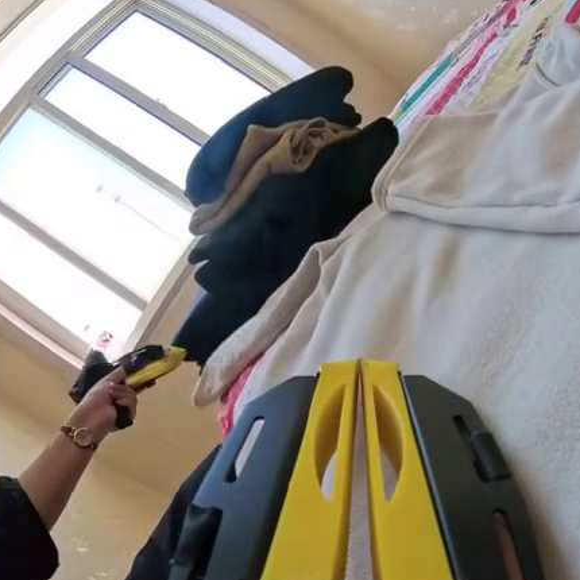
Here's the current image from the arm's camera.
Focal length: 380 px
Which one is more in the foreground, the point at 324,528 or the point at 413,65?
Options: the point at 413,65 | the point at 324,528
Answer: the point at 324,528
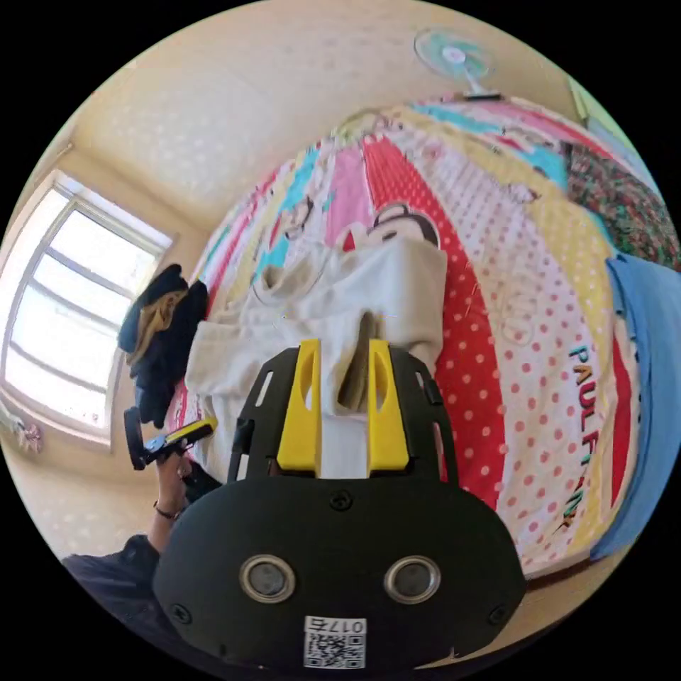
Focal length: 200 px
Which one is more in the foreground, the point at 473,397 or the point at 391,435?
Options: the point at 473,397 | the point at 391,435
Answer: the point at 391,435
